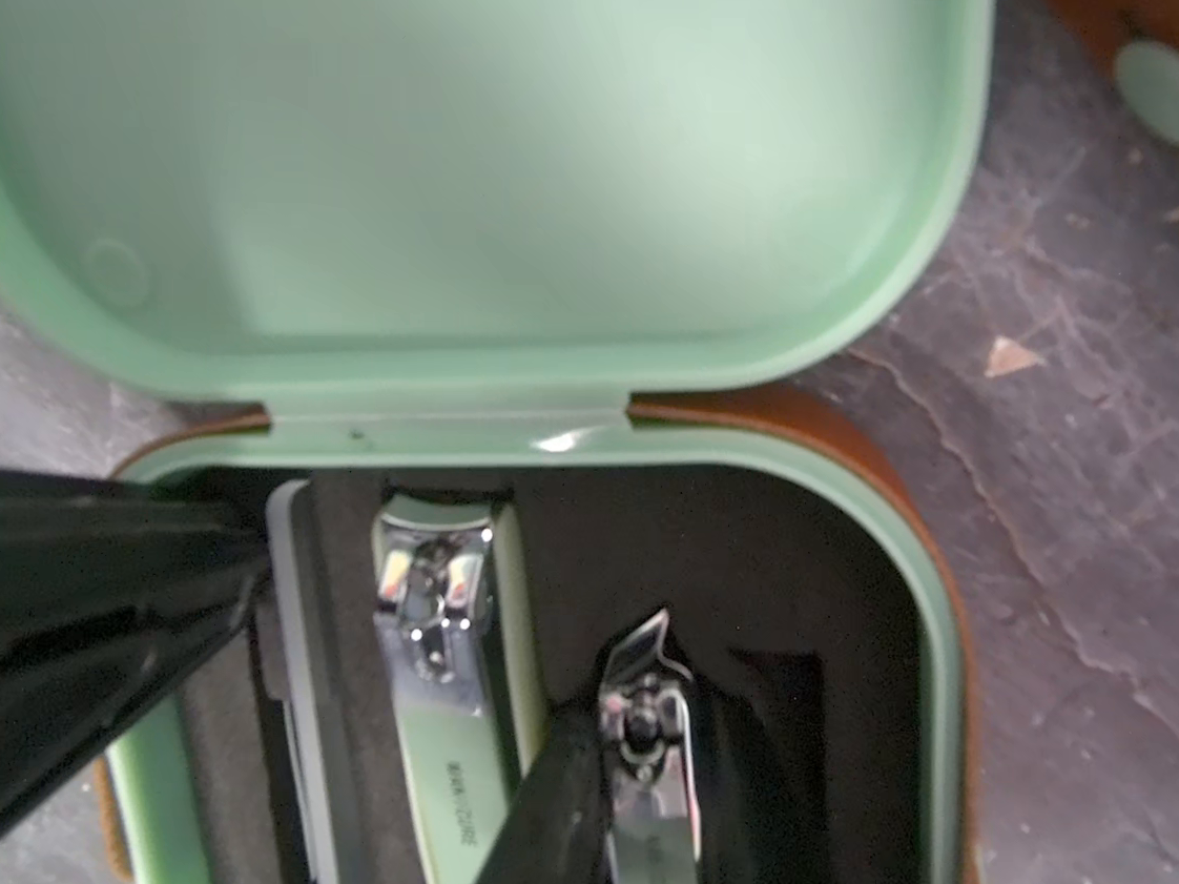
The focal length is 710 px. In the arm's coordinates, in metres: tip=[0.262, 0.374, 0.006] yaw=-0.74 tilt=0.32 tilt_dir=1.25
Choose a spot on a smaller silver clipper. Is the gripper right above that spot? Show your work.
Smaller silver clipper: at (654, 789)
Spot straight below the gripper: (666, 758)
Gap right in the image ≈ -0.001 m
Gap up in the image ≈ 0.001 m
Image right, in the arm's axes = (cos(yaw), sin(yaw)) = (cos(-0.74), sin(-0.74)) = (0.738, -0.674)
Image up, in the arm's axes = (-sin(yaw), cos(yaw)) = (0.674, 0.738)
Move = gap right * image right + gap up * image up = -0.001 * (0.738, -0.674) + 0.001 * (0.674, 0.738) = (0.000, 0.001) m
Goal = tip + move = (0.262, 0.374) + (0.000, 0.001) = (0.262, 0.375) m
Distance to move = sqrt(0.000^2 + 0.001^2) = 0.001 m
Lined up (within 0.02 m)? 0.001 < 0.02, so yes
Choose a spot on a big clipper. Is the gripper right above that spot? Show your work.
Big clipper: at (450, 703)
Spot straight below the gripper: (666, 758)
Gap right in the image ≈ -0.026 m
Gap up in the image ≈ 0.011 m
Image right, in the arm's axes = (cos(yaw), sin(yaw)) = (cos(-0.74), sin(-0.74)) = (0.738, -0.674)
Image up, in the arm's axes = (-sin(yaw), cos(yaw)) = (0.674, 0.738)
Move = gap right * image right + gap up * image up = -0.026 * (0.738, -0.674) + 0.011 * (0.674, 0.738) = (-0.012, 0.026) m
Goal = tip + move = (0.262, 0.374) + (-0.012, 0.026) = (0.250, 0.400) m
Distance to move = sqrt((-0.012)^2 + 0.026^2) = 0.029 m
Lined up (within 0.02 m)? 0.029 >= 0.02, so no
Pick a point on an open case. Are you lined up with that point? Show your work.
Open case: at (432, 68)
Spot straight below the gripper: (666, 758)
Gap right in the image ≈ -0.022 m
Gap up in the image ≈ 0.080 m
Image right, in the arm's axes = (cos(yaw), sin(yaw)) = (cos(-0.74), sin(-0.74)) = (0.738, -0.674)
Image up, in the arm's axes = (-sin(yaw), cos(yaw)) = (0.674, 0.738)
Move = gap right * image right + gap up * image up = -0.022 * (0.738, -0.674) + 0.080 * (0.674, 0.738) = (0.038, 0.074) m
Goal = tip + move = (0.262, 0.374) + (0.038, 0.074) = (0.300, 0.448) m
Distance to move = sqrt(0.038^2 + 0.074^2) = 0.083 m
Lined up (within 0.02 m)? 0.083 >= 0.02, so no
